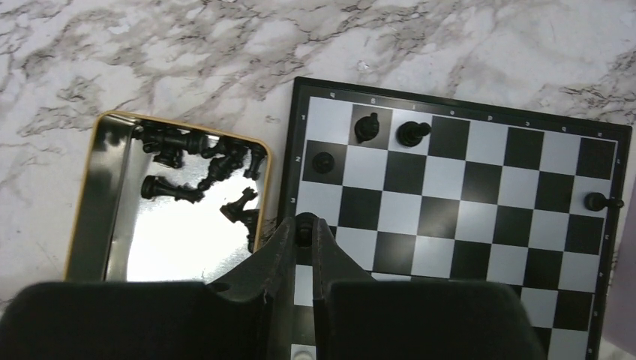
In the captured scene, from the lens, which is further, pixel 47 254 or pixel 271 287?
pixel 47 254

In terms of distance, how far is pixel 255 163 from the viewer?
0.252 meters

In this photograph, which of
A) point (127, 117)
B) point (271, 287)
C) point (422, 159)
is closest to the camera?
point (271, 287)

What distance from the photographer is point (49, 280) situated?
255mm

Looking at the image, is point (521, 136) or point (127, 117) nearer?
point (127, 117)

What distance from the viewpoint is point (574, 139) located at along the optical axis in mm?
262

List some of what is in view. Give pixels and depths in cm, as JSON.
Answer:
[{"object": "board", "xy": [480, 172], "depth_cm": 25.7}, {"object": "gold tin", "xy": [91, 217], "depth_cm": 22.1}]

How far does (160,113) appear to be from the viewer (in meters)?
0.256

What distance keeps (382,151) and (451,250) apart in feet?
0.317

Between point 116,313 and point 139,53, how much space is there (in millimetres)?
278

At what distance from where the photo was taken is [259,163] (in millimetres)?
253

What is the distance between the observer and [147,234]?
0.257 meters

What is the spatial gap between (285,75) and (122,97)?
0.423 feet

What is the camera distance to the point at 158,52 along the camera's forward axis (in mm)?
254

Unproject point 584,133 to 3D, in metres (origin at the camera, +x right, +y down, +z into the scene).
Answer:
(0.215, -0.041, 0.263)

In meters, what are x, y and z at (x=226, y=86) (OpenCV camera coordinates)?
(-0.076, -0.077, 0.258)

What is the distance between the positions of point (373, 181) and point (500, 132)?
110 mm

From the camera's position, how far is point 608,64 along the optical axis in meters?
0.279
